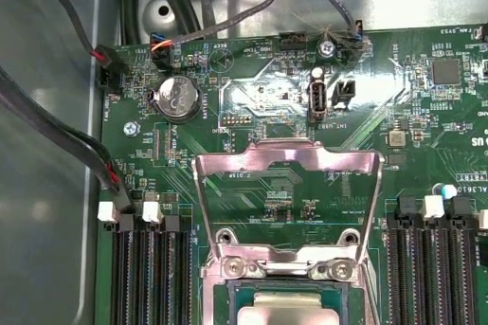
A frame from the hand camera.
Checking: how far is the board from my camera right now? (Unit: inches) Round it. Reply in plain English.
Relative to the camera, the board sits at a depth of 7 inches.
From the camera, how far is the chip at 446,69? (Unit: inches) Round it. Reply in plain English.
The chip at 446,69 sits 7 inches from the camera.
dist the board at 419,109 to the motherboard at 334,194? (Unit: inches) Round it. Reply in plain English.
The distance of the board at 419,109 from the motherboard at 334,194 is about 2 inches.
